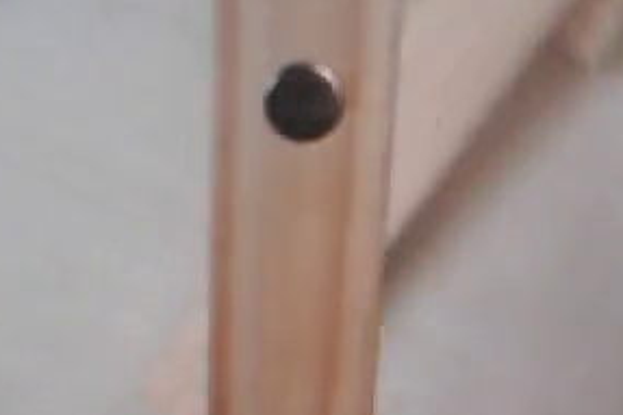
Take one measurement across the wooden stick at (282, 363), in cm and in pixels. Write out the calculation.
Real span ≈ 1.5 cm
Edges: (212, 362), (375, 365)
Span in pixels = √((375 − 212)² + (365 − 362)²) = 163 px
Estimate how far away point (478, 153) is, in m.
0.16
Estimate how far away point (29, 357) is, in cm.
17.6
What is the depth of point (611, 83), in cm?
16.2
